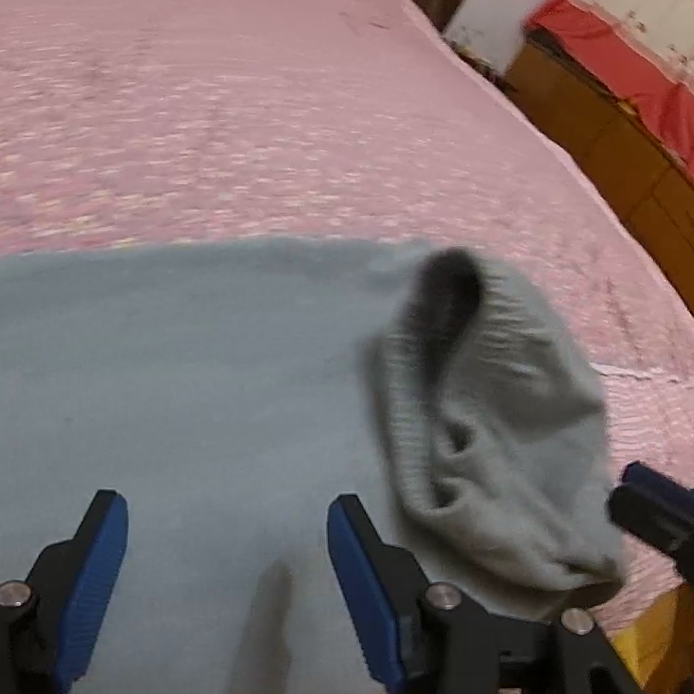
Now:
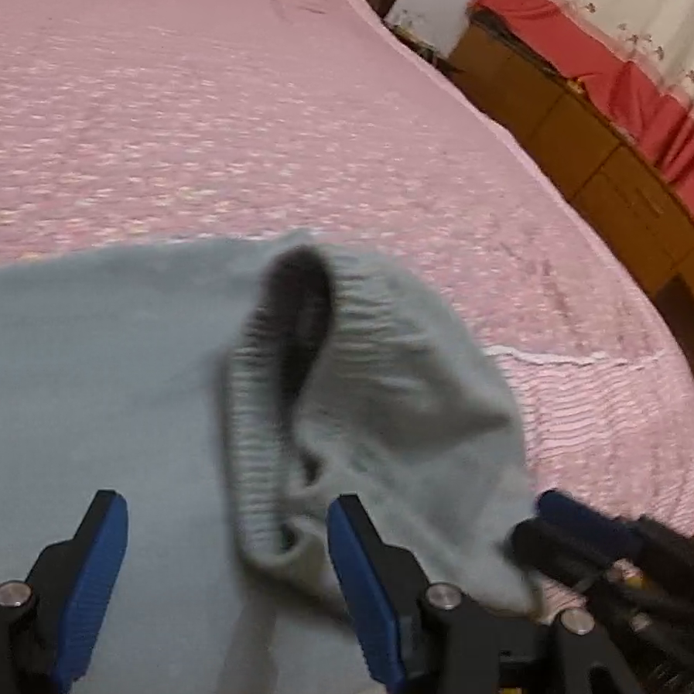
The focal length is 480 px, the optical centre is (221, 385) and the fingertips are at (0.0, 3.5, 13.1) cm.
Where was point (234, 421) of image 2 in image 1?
[390, 396]
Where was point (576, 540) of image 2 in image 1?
[668, 504]
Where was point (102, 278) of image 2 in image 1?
[265, 264]
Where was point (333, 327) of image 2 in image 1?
[479, 318]
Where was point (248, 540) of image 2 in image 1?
[410, 498]
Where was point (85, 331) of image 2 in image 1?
[253, 310]
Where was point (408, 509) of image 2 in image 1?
[525, 480]
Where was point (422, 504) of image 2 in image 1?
[535, 477]
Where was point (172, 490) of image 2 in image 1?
[338, 455]
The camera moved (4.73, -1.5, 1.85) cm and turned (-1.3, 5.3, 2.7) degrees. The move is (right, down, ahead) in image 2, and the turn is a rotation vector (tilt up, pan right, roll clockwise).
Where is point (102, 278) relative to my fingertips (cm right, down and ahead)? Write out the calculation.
Same point in image 1: (265, 264)
Lens distortion: small
With the camera's turn undone = (265, 264) rotated by (1.3, -5.3, -2.7) degrees = (215, 252)
Parallax in x = 215 - 102 = 113 px
Pixels from centre = 215 - 221 = -6 px
Depth = (focal length · move right - pixels from centre · move ahead) / parallax = (480 · 4.73 - (-6) · 1.85) / 113 = (2270.4 - (-11.1)) / 113 = 2281.5 / 113 = 20.2 cm
Right of the camera ≈ -5.2 cm
Down from the camera ≈ -4.7 cm
Offset = (right, down, depth) - fingertips = (-5.2, -4.7, 20.2) - (0.0, 3.5, 13.1) = (-5.2, -8.2, 7.1) cm
Would the fingertips close on that exact spot? no
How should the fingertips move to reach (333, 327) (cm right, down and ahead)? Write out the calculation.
Same point in image 1: (479, 318)
Lens distortion: too large to triangulate
Estimated depth ≈ 15.9 cm
Right of the camera = (x - centre x) · depth / focal length = (333 - 221) · 15.9 / 480 = 3.7 cm
Down from the camera = (y - centre y) · depth / focal length = (327 - 385) · 15.9 / 480 = -1.9 cm
Offset = (right, down, depth) - fingertips = (3.7, -1.9, 15.9) - (0.0, 3.5, 13.1) = (3.7, -5.4, 2.8) cm
Would the fingertips close on that exact spot? no
